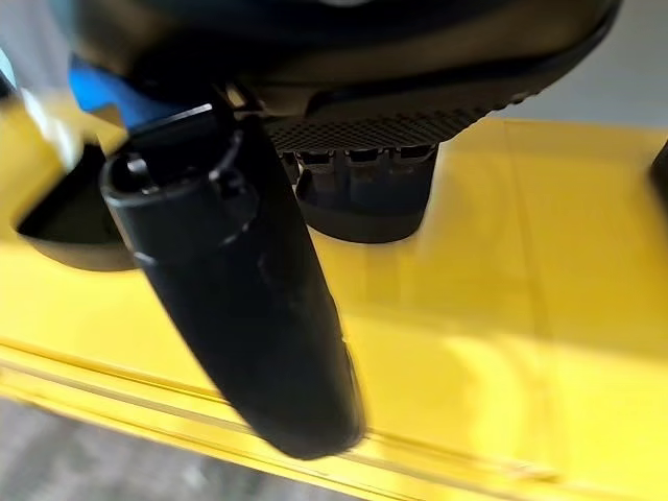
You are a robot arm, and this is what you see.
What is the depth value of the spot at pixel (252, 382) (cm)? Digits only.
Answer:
7.2
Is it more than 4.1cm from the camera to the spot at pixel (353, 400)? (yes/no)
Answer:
yes
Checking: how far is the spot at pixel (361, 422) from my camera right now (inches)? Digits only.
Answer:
4.0
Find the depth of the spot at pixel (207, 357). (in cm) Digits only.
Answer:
6.7
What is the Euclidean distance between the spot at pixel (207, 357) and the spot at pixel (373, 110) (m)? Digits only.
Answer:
0.060
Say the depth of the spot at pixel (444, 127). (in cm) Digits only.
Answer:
6.7
